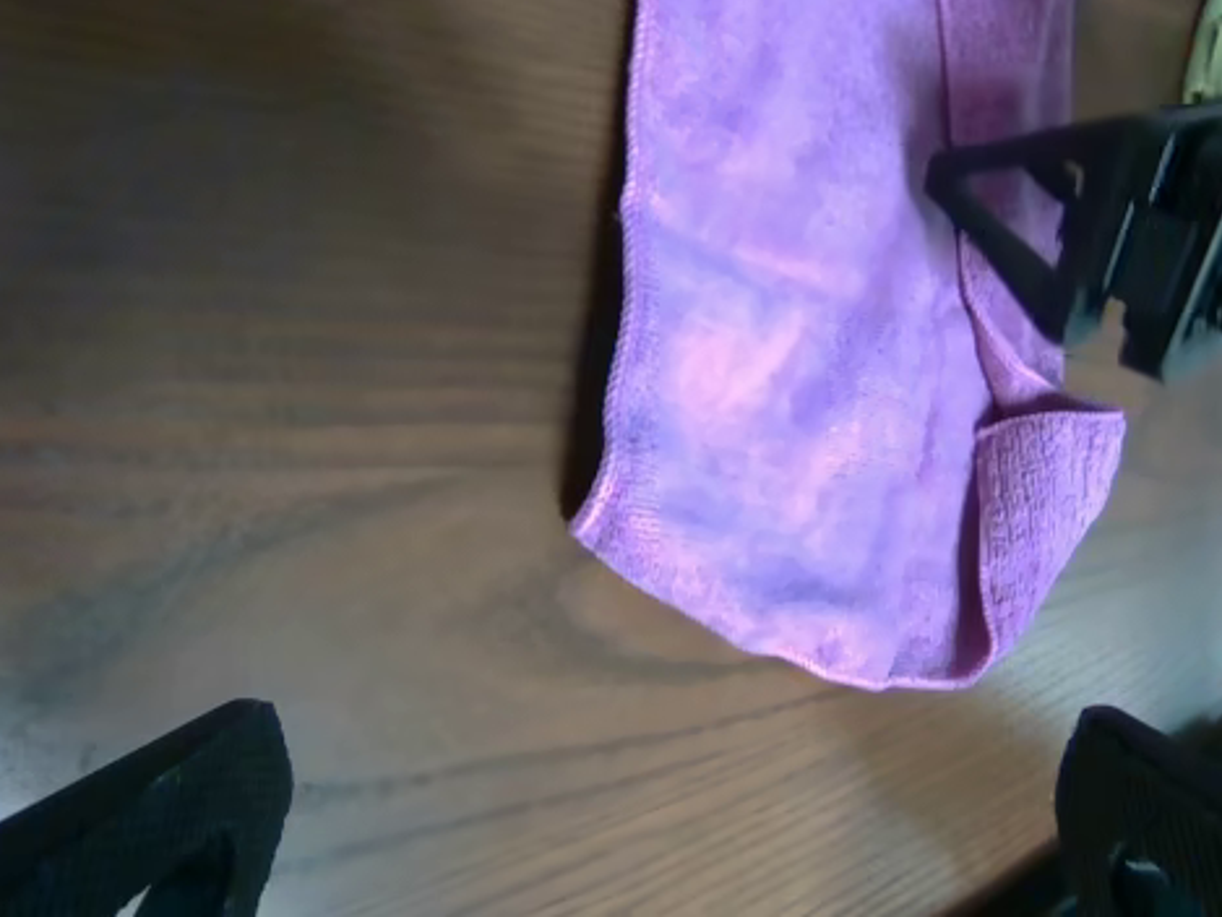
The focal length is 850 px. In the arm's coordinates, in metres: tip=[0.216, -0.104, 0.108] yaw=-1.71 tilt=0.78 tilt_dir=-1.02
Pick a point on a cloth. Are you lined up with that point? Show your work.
Cloth: pixel (853, 478)
Going straight down, the gripper lands at: (332, 594)
Error right in the picture ≈ 0.170 m
Error up in the picture ≈ 0.027 m
Picture right, in the arm's axes = (cos(yaw), sin(yaw)) = (cos(-1.71), sin(-1.71)) = (-0.139, -0.990)
Picture up, in the arm's axes = (-sin(yaw), cos(yaw)) = (0.990, -0.139)
Move = error right * picture right + error up * picture up = 0.170 * (-0.139, -0.990) + 0.027 * (0.990, -0.139) = (0.003, -0.172) m
Target = tip + move = (0.216, -0.104) + (0.003, -0.172) = (0.219, -0.276) m
Length of the move = sqrt(0.003^2 + (-0.172)^2) = 0.172 m
Lined up (within 0.02 m)? 0.172 >= 0.02, so no
